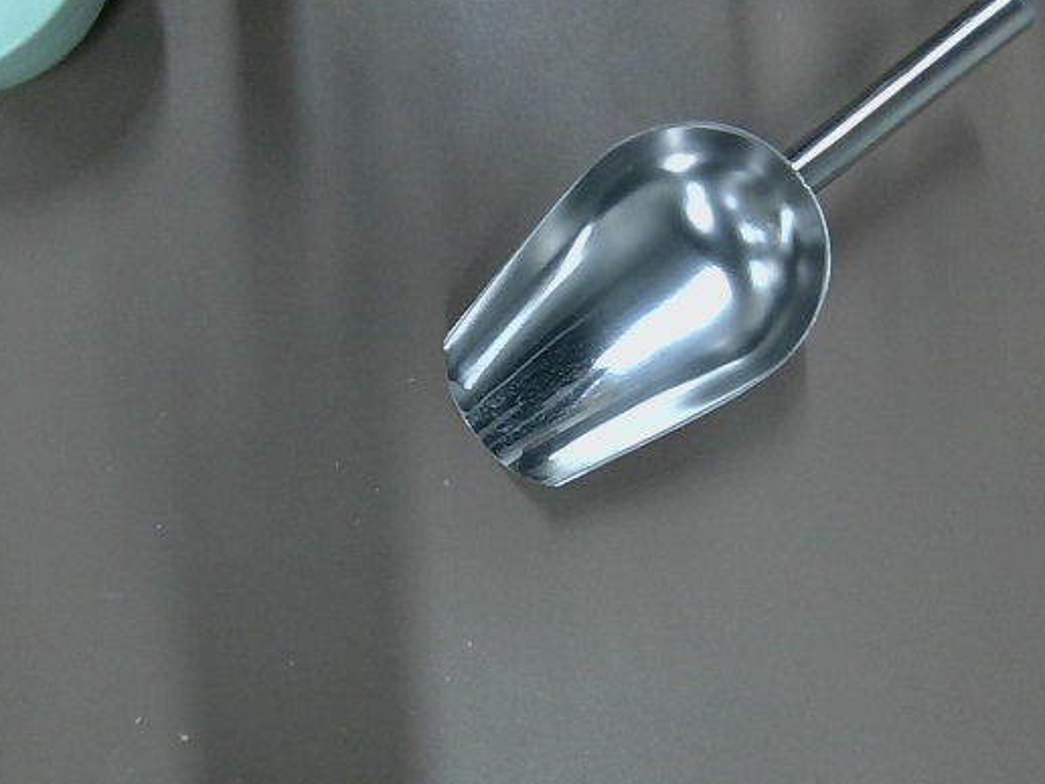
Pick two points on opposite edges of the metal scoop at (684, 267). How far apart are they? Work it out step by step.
Real size ≈ 22.0 cm
Opposite edges: (488, 449), (948, 24)
Size in pixels = sqrt((948 - 488)^2 + (449 - 24)^2) = 626 px
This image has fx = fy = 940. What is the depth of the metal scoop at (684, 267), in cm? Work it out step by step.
Depth = focal length * real size / size in pixels = 940 * 22.0 / 626 = 33.0 cm
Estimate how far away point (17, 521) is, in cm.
37.3
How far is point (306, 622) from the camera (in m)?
0.369
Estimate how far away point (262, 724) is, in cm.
36.9
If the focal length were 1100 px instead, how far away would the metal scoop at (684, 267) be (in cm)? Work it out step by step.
Depth = focal length * real size / size in pixels = 1100 * 22.0 / 626 = 38.7 cm
